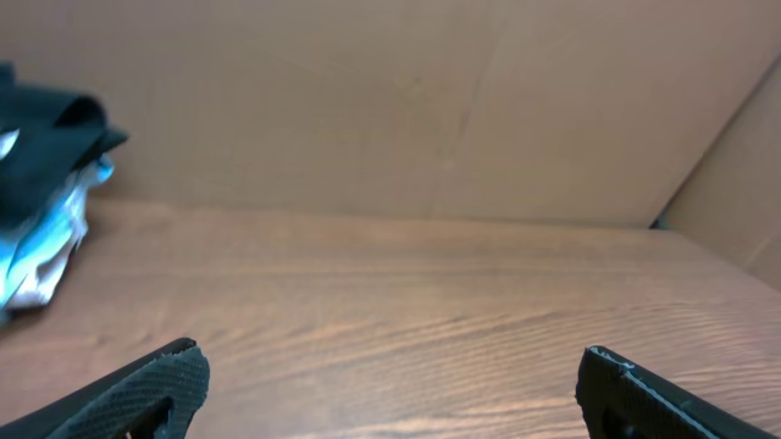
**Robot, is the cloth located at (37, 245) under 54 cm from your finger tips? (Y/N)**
Y

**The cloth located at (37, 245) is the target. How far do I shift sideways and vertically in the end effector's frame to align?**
left 29.1 cm, down 8.8 cm

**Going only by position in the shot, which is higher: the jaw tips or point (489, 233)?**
point (489, 233)

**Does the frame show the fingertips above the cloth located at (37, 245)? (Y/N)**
N

